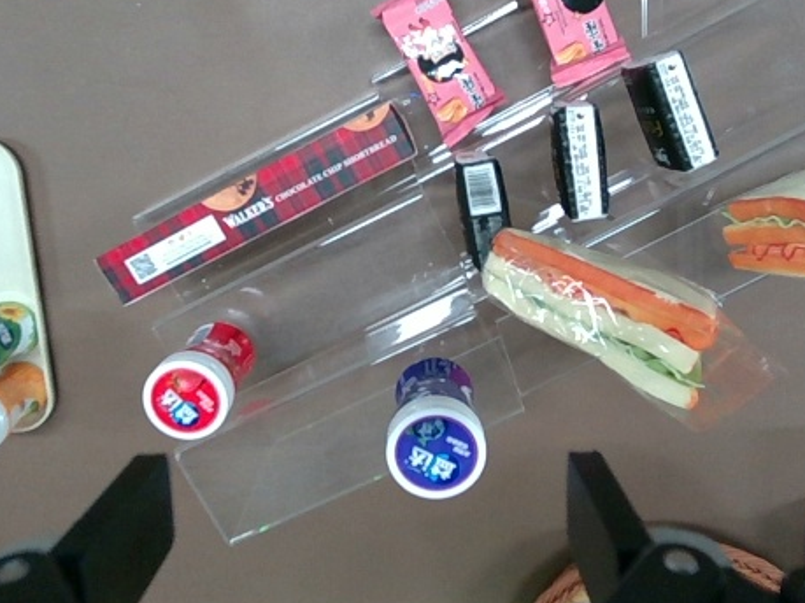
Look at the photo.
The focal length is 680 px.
**Question:** My fingers vs the blue-lidded cup seen at column 435, row 440: how far apart, left to right?
**Answer:** right: 0.7 inches

**Question:** From the tips of the fingers, how far forward along the approach axis is the blue-lidded cup seen at column 435, row 440?
**Answer:** about 7.9 inches

